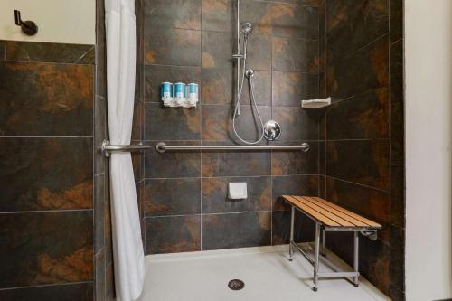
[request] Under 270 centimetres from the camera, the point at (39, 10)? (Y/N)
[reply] Y
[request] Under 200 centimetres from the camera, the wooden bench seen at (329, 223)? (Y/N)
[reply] Y
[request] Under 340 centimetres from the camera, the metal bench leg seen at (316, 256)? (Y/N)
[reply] Y
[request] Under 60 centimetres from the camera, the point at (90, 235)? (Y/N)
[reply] N
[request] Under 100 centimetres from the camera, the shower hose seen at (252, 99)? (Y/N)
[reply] N
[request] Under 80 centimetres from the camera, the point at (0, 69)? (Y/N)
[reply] N
